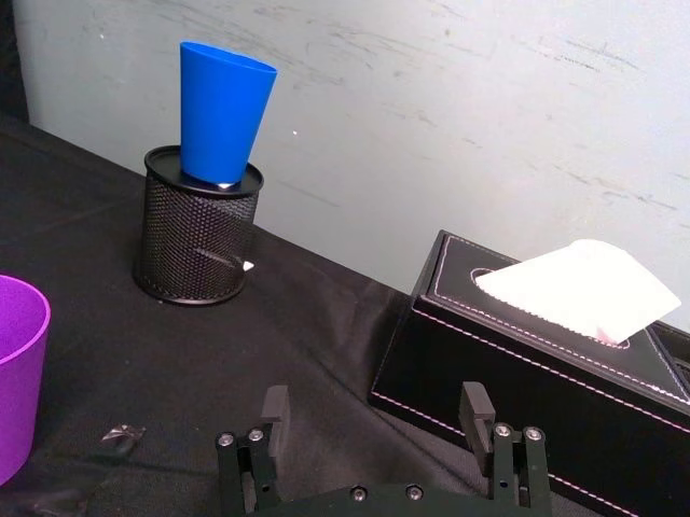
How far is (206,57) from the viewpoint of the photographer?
25.1 centimetres

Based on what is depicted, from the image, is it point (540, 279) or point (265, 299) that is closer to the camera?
point (540, 279)

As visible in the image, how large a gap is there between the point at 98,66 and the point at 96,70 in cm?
1.1

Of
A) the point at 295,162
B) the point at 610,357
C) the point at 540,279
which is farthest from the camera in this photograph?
the point at 295,162

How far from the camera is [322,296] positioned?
1.273ft

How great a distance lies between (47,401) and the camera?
0.228 metres

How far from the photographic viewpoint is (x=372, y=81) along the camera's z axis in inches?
24.65

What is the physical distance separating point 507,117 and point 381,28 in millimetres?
217

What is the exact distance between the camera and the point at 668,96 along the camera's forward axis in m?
0.512

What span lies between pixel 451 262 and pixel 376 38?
432 millimetres

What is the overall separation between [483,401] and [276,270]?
27.9 centimetres

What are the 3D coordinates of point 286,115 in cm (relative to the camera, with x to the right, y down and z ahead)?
(-9.5, -23.5, 69.3)

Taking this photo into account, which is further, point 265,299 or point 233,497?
point 265,299

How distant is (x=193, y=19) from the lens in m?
0.687

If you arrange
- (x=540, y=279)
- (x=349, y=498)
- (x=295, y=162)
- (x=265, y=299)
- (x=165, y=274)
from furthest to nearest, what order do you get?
(x=295, y=162)
(x=265, y=299)
(x=165, y=274)
(x=540, y=279)
(x=349, y=498)

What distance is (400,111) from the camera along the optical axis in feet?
2.062

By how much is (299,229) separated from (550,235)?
41.1 centimetres

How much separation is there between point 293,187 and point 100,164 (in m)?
0.319

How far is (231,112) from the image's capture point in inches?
10.64

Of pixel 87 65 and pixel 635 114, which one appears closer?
pixel 635 114

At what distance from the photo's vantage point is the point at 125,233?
1.255ft

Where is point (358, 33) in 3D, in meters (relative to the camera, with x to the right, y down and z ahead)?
(0.020, -0.326, 0.609)

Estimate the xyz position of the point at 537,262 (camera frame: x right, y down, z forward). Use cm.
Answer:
(13.2, 0.2, 28.9)
